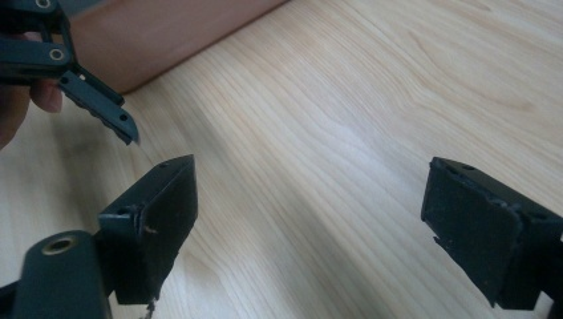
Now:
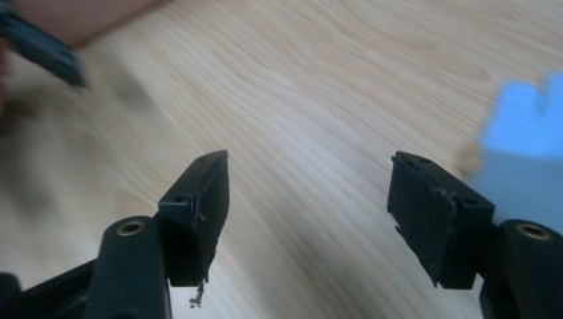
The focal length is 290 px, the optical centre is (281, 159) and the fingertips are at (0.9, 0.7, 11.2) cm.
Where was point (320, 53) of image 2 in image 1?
[395, 108]
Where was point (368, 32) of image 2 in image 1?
[451, 85]
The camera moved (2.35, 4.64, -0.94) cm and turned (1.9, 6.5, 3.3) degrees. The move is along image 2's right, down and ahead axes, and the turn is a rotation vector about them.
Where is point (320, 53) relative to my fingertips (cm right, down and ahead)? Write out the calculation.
Match in image 1: (395, 108)
Lens distortion: small
Corrected for the turn = (395, 108) rotated by (-1.9, -6.5, -3.3) degrees = (355, 114)
Shift in y = 114 − 53 = 61 px
Pixels from centre = 114 − 159 = -45 px
Depth = (focal length × move down − pixels from centre × move ahead) ÷ shift = (290 × 4.64 − (-45) × (-0.94)) ÷ 61 = (1345.6 − 42.3) ÷ 61 = 1303.3 ÷ 61 = 21.4 cm
Right of the camera = (x − centre x) × depth ÷ focal length = (320 − 281) × 21.4 ÷ 290 = 2.9 cm
Down from the camera = (y − centre y) × depth ÷ focal length = (53 − 159) × 21.4 ÷ 290 = -7.8 cm
From the fingertips = (right, down, depth) − fingertips = (2.9, -7.8, 21.4) − (0.9, 0.7, 11.2) = (2.0, -8.5, 10.2) cm
Between the fingers? no
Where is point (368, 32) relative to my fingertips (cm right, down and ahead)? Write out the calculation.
Match in image 1: (451, 85)
Lens distortion: small
Corrected for the turn = (451, 85) rotated by (-1.9, -6.5, -3.3) degrees = (404, 91)
Shift in y = 91 − 32 = 59 px
Pixels from centre = 91 − 159 = -68 px
Depth = (focal length × move down − pixels from centre × move ahead) ÷ shift = (290 × 4.64 − (-68) × (-0.94)) ÷ 59 = (1345.6 − 63.92) ÷ 59 = 1281.68 ÷ 59 = 21.7 cm
Right of the camera = (x − centre x) × depth ÷ focal length = (368 − 281) × 21.7 ÷ 290 = 6.5 cm
Down from the camera = (y − centre y) × depth ÷ focal length = (32 − 159) × 21.7 ÷ 290 = -9.5 cm
From the fingertips = (right, down, depth) − fingertips = (6.5, -9.5, 21.7) − (0.9, 0.7, 11.2) = (5.6, -10.2, 10.5) cm
Between the fingers? no
